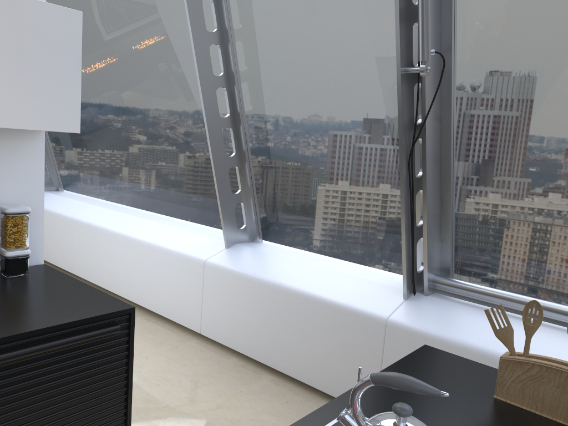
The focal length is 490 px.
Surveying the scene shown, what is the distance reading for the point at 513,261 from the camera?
105 inches

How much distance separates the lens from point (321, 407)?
1.31 meters

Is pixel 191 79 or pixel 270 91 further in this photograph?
pixel 191 79

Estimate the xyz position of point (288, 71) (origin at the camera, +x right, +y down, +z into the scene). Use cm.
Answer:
(3, -93, 325)

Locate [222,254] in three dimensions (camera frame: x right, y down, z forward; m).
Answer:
(-0.47, 0.32, 3.75)

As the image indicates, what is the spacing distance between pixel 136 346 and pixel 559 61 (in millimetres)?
3169

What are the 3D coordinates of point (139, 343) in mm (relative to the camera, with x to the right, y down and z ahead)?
(-1071, 968, 3645)

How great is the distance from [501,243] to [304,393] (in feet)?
4.90

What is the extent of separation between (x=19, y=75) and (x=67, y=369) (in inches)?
45.6

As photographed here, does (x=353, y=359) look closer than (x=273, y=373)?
Yes

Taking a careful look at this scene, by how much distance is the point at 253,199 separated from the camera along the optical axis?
3.89 m

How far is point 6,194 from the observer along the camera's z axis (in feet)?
7.54

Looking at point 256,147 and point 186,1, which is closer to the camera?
point 186,1

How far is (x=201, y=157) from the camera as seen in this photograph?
4158mm

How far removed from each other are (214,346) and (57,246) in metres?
2.55

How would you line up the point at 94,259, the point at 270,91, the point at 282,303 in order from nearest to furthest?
the point at 282,303 → the point at 270,91 → the point at 94,259

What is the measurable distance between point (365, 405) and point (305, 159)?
2259 millimetres

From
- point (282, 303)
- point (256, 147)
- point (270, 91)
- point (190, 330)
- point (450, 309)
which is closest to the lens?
point (450, 309)

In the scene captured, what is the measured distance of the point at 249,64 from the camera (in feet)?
11.3

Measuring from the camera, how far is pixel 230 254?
3.73 meters

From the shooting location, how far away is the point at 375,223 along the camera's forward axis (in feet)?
10.5

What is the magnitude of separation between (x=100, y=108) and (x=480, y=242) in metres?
3.89

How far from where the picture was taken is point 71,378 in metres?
1.80
